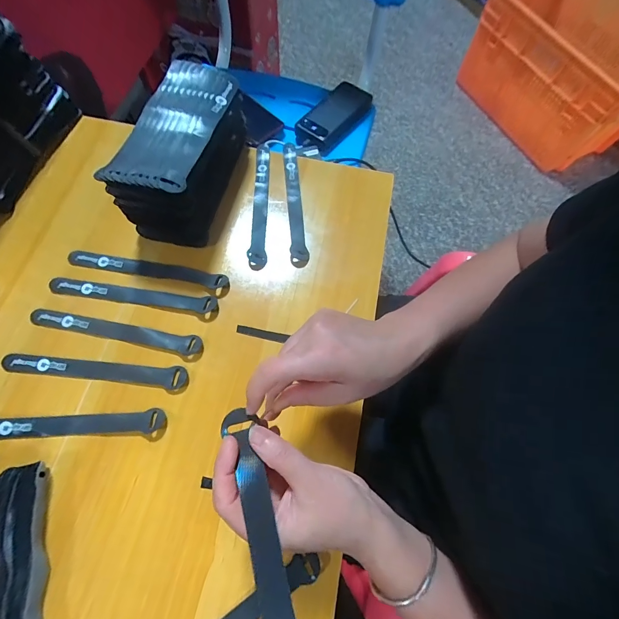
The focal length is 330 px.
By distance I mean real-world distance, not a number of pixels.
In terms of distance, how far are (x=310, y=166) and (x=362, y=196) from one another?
8.8 cm

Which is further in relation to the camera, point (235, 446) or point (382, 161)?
point (382, 161)

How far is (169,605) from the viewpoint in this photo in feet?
0.96

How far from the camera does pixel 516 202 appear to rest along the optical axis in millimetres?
1385

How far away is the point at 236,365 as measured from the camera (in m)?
0.38

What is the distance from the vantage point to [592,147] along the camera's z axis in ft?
5.95

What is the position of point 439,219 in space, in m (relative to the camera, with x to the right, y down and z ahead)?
(0.471, -0.325, 1.180)

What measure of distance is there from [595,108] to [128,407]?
2.07 m

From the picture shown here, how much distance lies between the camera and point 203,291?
400 mm

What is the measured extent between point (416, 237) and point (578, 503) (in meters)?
1.01

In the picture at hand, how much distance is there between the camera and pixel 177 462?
1.102ft

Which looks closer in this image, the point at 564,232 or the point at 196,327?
the point at 564,232

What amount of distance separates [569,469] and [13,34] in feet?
2.55

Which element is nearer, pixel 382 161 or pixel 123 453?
pixel 123 453

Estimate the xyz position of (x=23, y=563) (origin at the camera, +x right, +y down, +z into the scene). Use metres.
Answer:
(-0.261, 0.231, 0.298)

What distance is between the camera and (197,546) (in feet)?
1.01

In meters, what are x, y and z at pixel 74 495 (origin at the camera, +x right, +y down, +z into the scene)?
(-0.231, 0.183, 0.322)

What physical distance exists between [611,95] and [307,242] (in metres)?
1.84

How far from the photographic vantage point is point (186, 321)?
0.39m

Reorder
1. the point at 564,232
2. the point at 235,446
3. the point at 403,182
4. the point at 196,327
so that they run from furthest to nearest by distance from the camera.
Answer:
the point at 403,182, the point at 196,327, the point at 564,232, the point at 235,446

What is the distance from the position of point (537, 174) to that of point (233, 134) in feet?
5.48

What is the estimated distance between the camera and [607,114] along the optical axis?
57.55 inches

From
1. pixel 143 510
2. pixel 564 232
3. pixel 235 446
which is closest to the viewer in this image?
pixel 235 446
